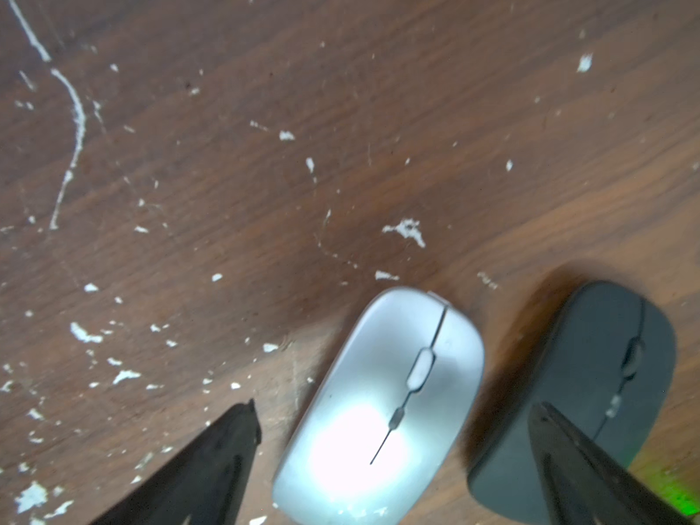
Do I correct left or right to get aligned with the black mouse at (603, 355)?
Right.
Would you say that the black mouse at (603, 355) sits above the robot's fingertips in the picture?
Yes.
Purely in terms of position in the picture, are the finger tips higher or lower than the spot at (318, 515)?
Higher.
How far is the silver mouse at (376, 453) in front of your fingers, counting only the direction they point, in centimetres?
1.2 centimetres.
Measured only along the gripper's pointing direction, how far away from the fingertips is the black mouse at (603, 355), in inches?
1.1 inches.
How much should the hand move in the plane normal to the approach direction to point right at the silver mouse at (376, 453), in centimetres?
0.4 centimetres to the left, then 3.2 centimetres down.
